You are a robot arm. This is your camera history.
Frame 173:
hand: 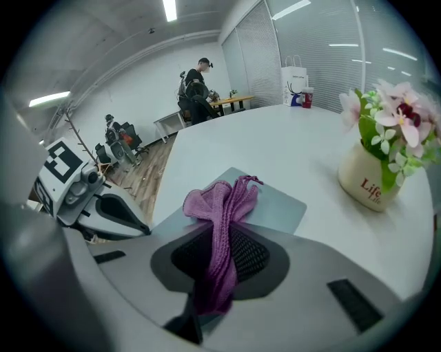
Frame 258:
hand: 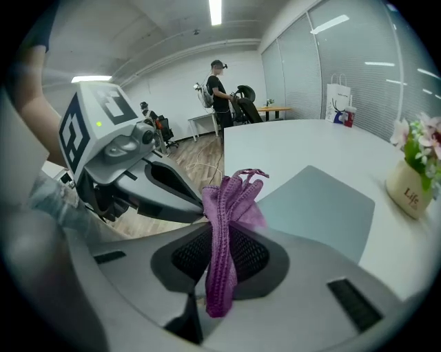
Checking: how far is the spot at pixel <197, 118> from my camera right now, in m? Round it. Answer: 3.18 metres.
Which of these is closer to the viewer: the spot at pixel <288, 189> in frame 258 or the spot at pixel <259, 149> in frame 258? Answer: The spot at pixel <288, 189> in frame 258.
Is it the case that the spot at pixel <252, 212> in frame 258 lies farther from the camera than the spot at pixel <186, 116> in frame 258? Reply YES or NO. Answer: NO.
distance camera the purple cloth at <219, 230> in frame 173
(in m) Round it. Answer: 0.10 metres.
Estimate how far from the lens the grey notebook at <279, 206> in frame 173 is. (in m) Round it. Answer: 0.13 metres.
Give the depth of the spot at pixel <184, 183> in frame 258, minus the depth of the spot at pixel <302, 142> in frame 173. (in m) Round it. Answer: -0.11 metres.
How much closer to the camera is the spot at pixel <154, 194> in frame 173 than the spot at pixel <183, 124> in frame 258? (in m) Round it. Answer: 2.07 metres.
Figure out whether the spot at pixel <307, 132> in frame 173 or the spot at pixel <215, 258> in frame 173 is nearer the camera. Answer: The spot at pixel <215, 258> in frame 173.
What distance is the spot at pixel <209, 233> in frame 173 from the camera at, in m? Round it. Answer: 0.10 metres.
